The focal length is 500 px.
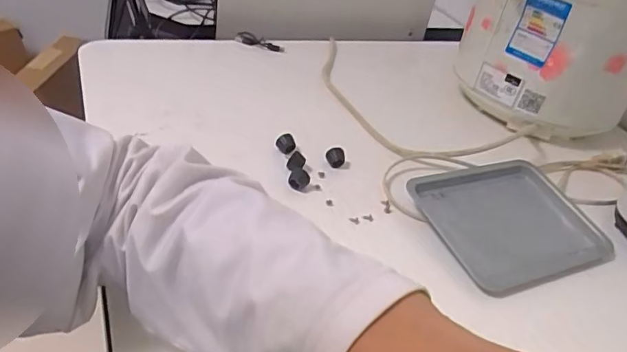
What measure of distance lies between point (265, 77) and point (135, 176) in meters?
0.41

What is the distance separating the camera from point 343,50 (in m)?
0.81

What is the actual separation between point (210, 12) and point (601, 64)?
0.55 meters

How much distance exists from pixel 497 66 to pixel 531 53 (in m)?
0.04

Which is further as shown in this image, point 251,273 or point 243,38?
point 243,38

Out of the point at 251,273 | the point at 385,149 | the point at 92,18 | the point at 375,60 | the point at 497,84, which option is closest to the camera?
the point at 251,273

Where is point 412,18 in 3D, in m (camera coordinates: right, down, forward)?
(0.171, -0.272, 0.867)

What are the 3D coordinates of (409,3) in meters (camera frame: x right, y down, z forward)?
(0.157, -0.283, 0.824)

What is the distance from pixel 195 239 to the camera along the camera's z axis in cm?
24.2

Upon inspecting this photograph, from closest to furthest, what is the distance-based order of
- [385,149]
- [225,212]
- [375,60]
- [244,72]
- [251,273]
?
[251,273]
[225,212]
[385,149]
[244,72]
[375,60]

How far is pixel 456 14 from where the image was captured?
39.80 inches

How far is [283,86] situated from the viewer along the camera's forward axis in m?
0.66

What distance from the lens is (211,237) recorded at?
0.781ft

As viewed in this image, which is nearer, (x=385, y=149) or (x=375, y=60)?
(x=385, y=149)

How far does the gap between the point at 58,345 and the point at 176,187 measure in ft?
1.09

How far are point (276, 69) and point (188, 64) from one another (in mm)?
121

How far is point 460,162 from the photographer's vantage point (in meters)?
0.53

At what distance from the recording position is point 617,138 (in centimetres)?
63.7

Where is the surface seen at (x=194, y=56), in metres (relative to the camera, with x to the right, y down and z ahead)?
(-0.165, -0.165, 0.694)

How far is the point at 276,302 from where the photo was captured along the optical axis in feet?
0.67

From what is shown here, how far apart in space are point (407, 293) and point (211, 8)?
2.301ft

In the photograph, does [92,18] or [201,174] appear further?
[92,18]

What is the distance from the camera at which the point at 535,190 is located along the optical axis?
0.52 meters
